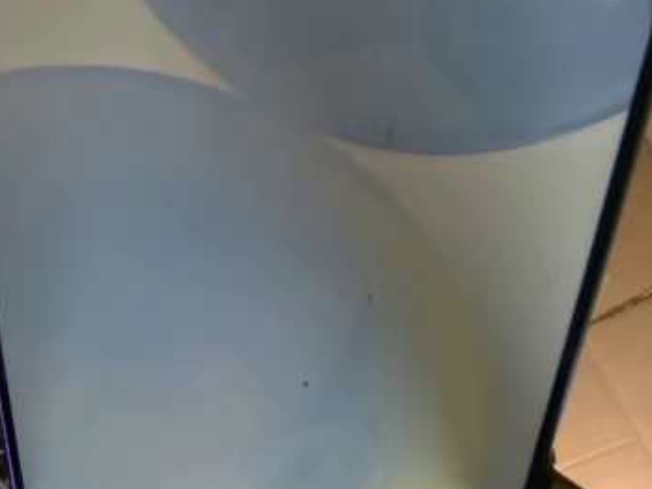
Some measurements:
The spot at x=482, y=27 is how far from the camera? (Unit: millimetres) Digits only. 61
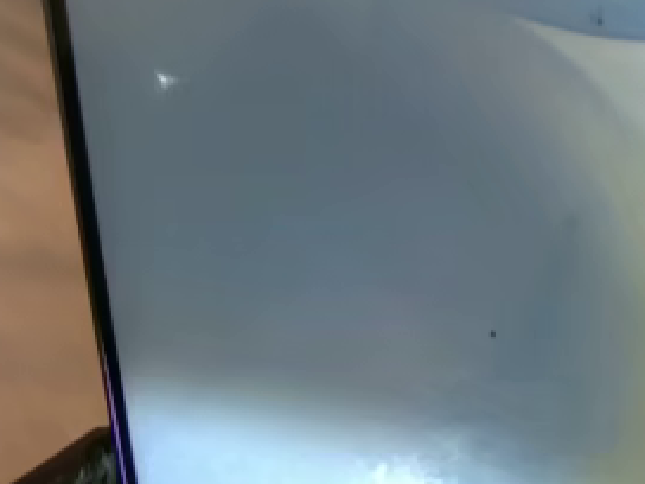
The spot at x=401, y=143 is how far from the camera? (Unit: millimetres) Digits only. 68
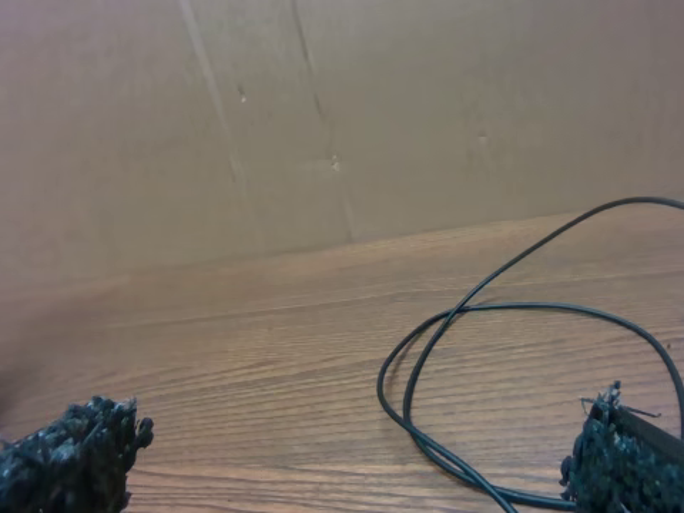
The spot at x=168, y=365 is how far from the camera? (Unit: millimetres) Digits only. 495
